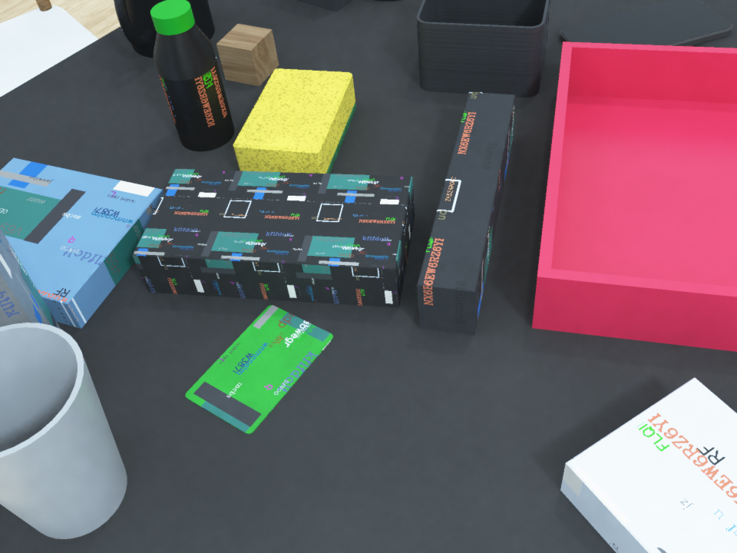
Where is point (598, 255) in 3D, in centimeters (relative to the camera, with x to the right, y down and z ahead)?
(15.5, -1.4, 52.5)

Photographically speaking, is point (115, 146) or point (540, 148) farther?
point (115, 146)

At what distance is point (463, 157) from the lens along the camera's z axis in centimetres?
54.6

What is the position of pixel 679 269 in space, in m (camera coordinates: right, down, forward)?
(0.204, -0.004, 0.510)

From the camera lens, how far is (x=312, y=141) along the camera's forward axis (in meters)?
0.585

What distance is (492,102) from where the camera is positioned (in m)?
0.587

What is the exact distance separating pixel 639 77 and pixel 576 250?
188 millimetres

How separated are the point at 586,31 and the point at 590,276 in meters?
0.344

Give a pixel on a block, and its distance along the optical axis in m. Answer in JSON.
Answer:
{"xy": [248, 54], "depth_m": 0.686}

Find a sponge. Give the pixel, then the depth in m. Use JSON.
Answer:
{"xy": [297, 122], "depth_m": 0.604}

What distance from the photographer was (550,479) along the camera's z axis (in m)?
0.421

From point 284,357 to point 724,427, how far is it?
255 mm

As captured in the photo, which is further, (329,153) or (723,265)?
(329,153)

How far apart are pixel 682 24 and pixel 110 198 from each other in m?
0.518

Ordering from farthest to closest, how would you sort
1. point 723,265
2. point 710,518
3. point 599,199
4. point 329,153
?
point 329,153, point 599,199, point 723,265, point 710,518

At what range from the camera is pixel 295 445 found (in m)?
0.450

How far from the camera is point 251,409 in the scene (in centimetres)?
46.8

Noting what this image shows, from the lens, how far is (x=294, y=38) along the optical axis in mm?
760

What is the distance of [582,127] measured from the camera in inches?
24.41
